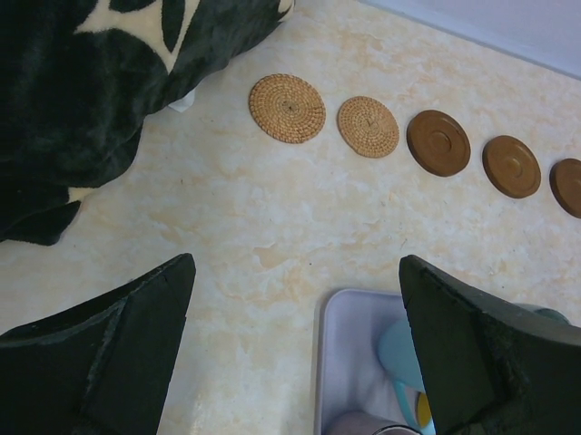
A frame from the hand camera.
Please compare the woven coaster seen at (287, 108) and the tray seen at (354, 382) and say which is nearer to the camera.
The tray is nearer the lens.

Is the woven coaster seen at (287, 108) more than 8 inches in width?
no

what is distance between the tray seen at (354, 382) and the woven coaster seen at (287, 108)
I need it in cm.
roughly 35.5 centimeters

